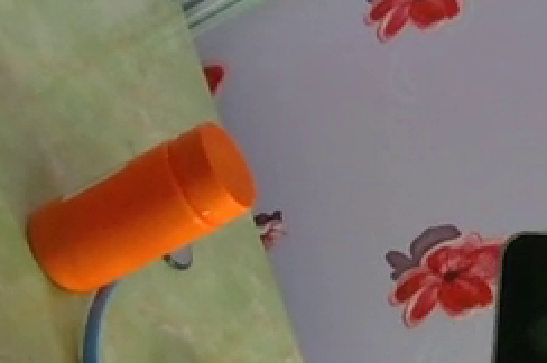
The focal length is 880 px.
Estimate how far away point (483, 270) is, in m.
0.79
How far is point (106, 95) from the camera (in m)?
0.62
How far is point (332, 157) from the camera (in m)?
0.85
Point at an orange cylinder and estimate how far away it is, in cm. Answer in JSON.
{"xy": [189, 187], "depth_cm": 43.5}
